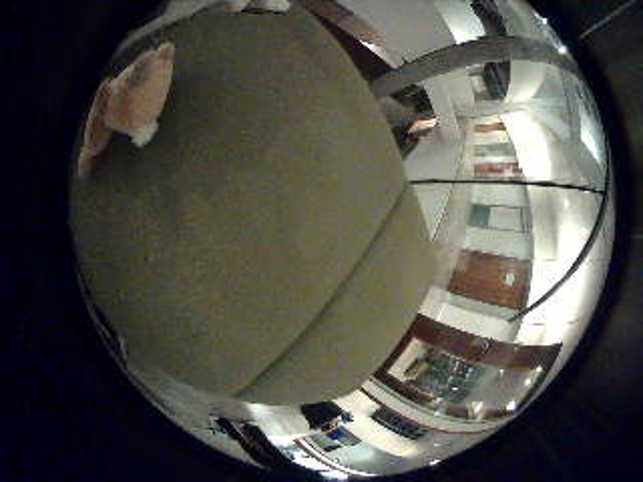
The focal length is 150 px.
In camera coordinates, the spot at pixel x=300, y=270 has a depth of 19.5 cm.
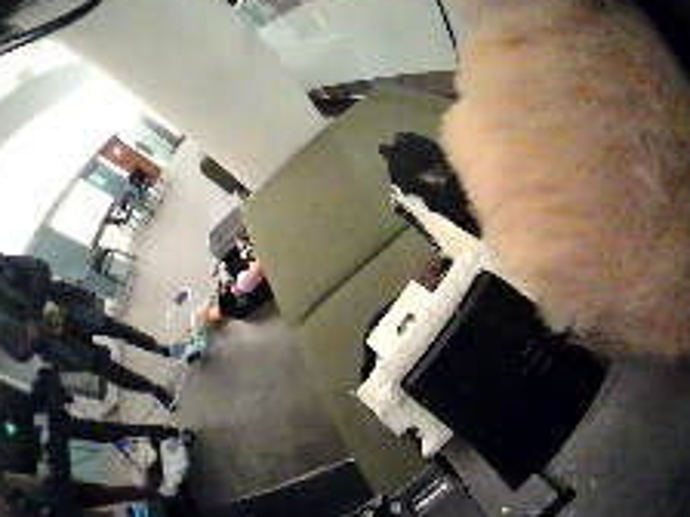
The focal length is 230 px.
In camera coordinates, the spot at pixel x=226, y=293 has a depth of 122.7 cm.
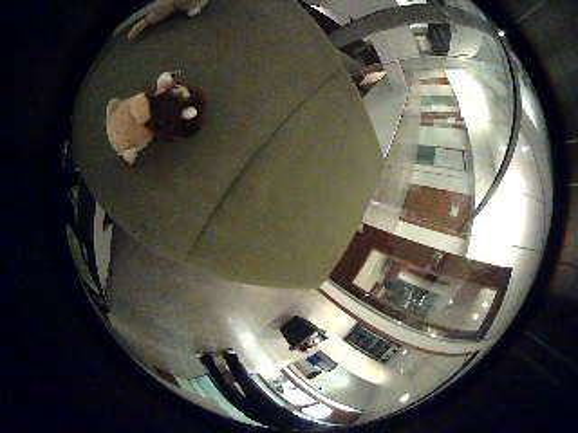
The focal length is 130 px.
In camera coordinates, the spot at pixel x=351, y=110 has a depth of 41.5 cm.
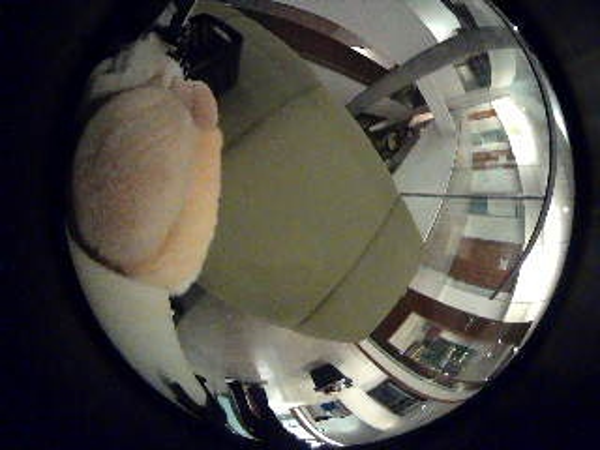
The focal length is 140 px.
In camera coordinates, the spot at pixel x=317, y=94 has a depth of 41.4 cm.
